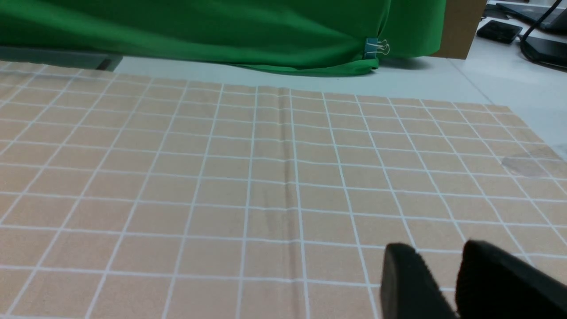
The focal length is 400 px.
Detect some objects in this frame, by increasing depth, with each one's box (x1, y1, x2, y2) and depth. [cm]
- green cloth: [0, 0, 445, 76]; 58.1 cm
- brown cardboard box: [432, 0, 486, 59]; 65.0 cm
- black plastic device: [525, 37, 567, 67]; 71.2 cm
- black plastic device: [477, 20, 522, 44]; 78.8 cm

